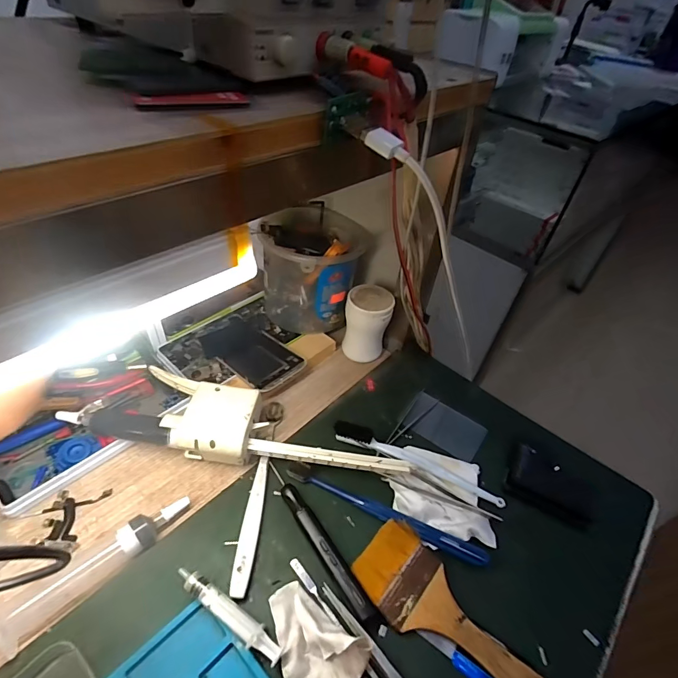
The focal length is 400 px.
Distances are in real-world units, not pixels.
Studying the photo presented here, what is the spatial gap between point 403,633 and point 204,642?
0.142 m

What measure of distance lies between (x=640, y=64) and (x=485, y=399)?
1743 millimetres

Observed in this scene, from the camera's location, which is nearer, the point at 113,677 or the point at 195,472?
the point at 113,677

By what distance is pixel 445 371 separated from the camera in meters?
0.493

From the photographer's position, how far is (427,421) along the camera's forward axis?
0.430 meters

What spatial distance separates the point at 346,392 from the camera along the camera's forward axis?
0.460m

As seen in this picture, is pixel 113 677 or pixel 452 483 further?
pixel 452 483

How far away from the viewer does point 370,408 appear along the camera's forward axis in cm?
43.9

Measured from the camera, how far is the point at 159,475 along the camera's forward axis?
0.366m

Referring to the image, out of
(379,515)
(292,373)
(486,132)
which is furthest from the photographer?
(486,132)

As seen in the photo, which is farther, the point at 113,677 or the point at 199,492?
the point at 199,492

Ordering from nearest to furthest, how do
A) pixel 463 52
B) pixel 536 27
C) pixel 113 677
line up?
1. pixel 113 677
2. pixel 463 52
3. pixel 536 27

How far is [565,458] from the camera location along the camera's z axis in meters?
0.398

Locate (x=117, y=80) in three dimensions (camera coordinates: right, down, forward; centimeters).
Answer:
(-11.2, -12.9, 20.6)

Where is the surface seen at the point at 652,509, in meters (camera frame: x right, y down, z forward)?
(0.295, 0.161, 0.374)

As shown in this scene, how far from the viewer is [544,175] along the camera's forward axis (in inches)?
34.48

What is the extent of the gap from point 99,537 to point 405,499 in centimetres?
25.6

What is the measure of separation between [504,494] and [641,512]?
127 mm

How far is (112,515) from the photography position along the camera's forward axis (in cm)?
33.8

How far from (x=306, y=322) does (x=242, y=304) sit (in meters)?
0.101

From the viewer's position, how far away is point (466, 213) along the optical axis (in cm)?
100.9

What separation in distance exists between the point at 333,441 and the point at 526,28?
1242 millimetres

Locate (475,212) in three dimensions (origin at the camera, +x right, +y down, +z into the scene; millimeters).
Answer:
(334, -307, 994)
